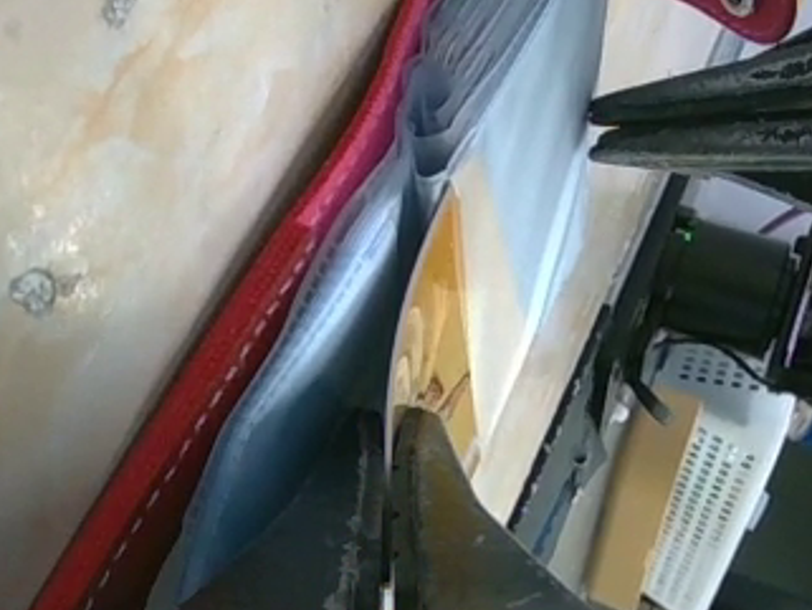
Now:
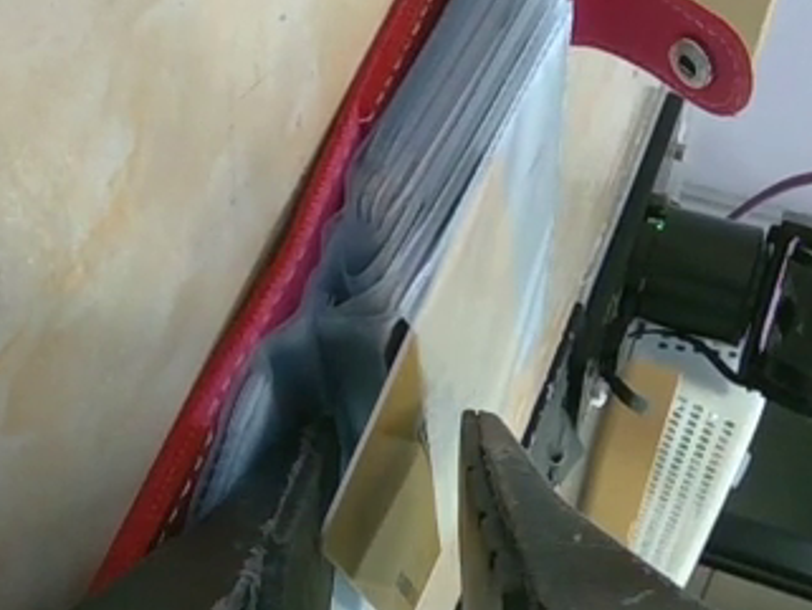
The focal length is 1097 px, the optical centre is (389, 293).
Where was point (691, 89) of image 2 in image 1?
[737, 19]
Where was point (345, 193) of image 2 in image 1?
[422, 41]
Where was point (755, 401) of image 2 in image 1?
[776, 428]
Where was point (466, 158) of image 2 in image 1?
[535, 20]
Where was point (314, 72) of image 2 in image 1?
out of view
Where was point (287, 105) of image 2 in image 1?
out of view
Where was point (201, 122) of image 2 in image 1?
out of view
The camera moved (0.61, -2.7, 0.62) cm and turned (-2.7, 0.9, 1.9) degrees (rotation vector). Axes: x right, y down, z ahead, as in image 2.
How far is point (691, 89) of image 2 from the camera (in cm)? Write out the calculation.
Match in image 1: (737, 19)
Lens distortion: small
Corrected for the turn = (737, 19) rotated by (2.7, -0.9, -1.9) degrees = (712, -46)
Shift in y = -46 - 89 = -135 px
Pixels from centre = -46 - 293 = -339 px
Depth = (focal length * move down - pixels from centre * move ahead) / shift = (1097 * (-2.7) - (-339) * 0.62) / (-135) = (-2961.9 - (-210.18)) / (-135) = -2751.72 / (-135) = 20.4 cm
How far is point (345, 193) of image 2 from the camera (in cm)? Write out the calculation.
Match in image 1: (422, 41)
Lens distortion: small
Corrected for the turn = (422, 41) rotated by (2.7, -0.9, -1.9) degrees = (396, -15)
Shift in y = -15 - 193 = -208 px
Pixels from centre = -15 - 293 = -308 px
Depth = (focal length * move down - pixels from centre * move ahead) / shift = (1097 * (-2.7) - (-308) * 0.62) / (-208) = (-2961.9 - (-190.96)) / (-208) = -2770.94 / (-208) = 13.3 cm
